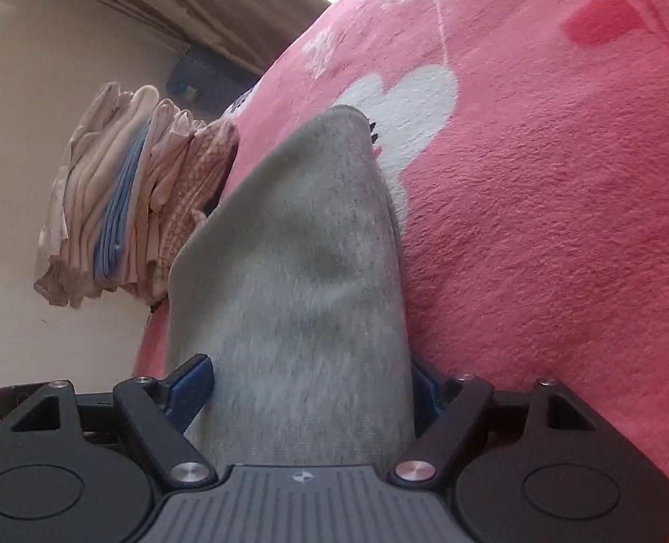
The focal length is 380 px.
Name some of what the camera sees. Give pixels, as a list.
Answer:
- grey garment (307, 286)

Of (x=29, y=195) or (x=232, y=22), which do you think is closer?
(x=29, y=195)

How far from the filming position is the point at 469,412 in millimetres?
77

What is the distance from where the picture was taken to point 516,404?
0.265ft

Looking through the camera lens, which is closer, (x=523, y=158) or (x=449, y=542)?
(x=449, y=542)

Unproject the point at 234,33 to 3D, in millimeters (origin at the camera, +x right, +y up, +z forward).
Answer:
(-454, 1138, 1548)

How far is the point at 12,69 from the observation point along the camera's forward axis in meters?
1.103

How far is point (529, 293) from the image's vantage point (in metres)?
0.117

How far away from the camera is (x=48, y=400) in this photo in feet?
0.227

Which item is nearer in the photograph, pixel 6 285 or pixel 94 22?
pixel 6 285

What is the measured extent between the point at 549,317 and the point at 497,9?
18.6 cm

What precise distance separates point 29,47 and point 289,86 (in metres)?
1.707

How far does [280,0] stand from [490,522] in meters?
1.948

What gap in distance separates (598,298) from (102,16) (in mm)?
2246

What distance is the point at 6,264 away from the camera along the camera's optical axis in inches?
40.82

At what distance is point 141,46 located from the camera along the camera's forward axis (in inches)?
60.40

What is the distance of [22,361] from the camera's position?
101.3 centimetres

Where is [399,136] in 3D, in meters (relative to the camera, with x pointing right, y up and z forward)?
(0.040, 0.080, 0.219)
